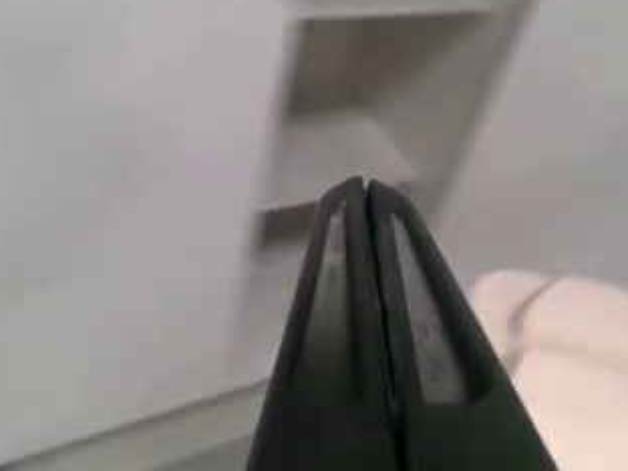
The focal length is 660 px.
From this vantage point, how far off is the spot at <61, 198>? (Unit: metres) 0.331 m
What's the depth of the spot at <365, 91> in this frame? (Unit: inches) 22.9 in
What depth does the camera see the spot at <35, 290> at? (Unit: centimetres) 35.4 cm
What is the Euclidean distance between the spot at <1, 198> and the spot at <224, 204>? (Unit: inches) 5.0 in
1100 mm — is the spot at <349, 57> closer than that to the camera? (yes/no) Yes
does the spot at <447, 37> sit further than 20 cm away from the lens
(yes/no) Yes
